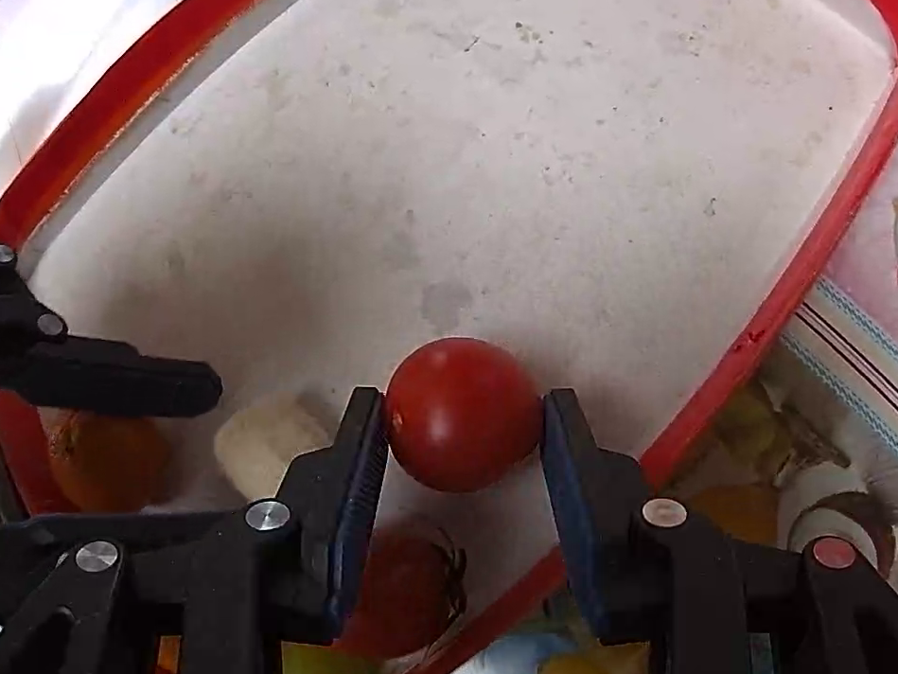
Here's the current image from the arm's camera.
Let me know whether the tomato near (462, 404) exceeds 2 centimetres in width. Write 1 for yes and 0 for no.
1
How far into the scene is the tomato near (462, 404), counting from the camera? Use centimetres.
around 10.5 centimetres
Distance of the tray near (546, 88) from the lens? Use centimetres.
around 16.9 centimetres
